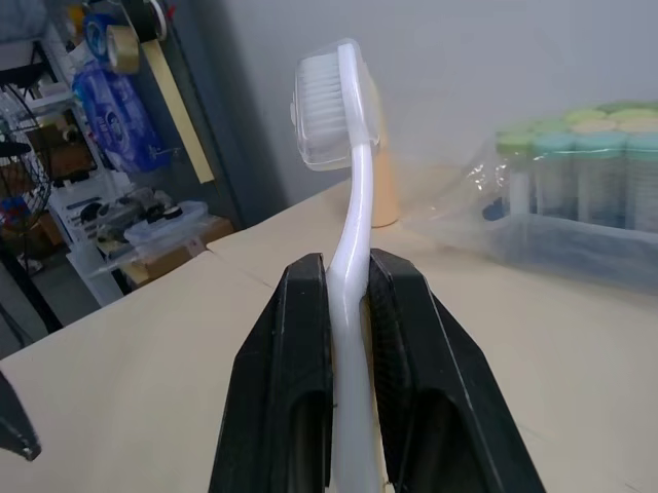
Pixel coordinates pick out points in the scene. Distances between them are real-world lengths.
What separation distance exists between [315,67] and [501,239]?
325 millimetres

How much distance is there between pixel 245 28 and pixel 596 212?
84.8 cm

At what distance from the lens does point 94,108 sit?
1026mm

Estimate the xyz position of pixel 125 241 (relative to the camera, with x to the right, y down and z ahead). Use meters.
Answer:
(-0.615, -0.013, 1.255)

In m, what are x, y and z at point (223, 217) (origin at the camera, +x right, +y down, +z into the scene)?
(-0.277, -0.080, 1.123)

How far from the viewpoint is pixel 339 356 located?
0.251ft

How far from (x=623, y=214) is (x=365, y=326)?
13.70 inches

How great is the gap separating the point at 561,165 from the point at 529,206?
0.047 m

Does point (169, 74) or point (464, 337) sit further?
point (169, 74)

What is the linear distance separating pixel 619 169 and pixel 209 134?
0.823 m

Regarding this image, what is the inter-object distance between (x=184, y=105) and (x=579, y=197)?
0.822 metres

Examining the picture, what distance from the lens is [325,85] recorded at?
0.139 meters

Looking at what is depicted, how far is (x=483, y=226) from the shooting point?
42.0 cm

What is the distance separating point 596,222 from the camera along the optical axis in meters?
0.349

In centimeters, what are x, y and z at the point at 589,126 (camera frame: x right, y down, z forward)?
(23.6, -10.6, 35.7)

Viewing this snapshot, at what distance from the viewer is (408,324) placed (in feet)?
0.216

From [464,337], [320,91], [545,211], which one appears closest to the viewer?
[464,337]

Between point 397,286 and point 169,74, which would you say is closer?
point 397,286

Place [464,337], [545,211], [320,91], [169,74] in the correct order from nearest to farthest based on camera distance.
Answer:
[464,337], [320,91], [545,211], [169,74]

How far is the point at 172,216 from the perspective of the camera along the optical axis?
1.127 meters

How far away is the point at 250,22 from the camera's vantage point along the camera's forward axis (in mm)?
896

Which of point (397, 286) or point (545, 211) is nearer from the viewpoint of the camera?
point (397, 286)

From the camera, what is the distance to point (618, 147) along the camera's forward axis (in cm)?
31.6
